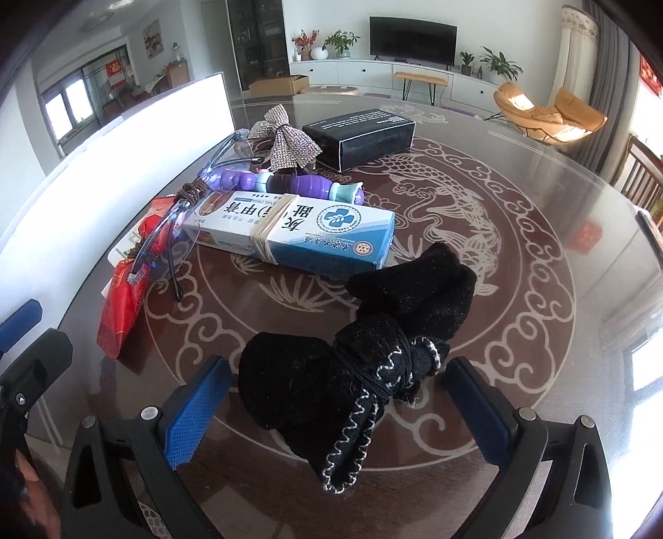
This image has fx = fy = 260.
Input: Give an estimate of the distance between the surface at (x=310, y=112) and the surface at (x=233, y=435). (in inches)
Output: roughly 16.4 inches
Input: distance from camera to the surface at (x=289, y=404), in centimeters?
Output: It's roughly 7.5 centimeters from the lens.
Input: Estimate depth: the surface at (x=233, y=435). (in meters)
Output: 0.095 meters, roughly.
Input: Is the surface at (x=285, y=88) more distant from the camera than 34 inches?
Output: Yes
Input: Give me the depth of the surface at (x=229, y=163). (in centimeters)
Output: Roughly 16.0 centimeters from the viewpoint.
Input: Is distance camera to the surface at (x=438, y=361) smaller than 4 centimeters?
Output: No
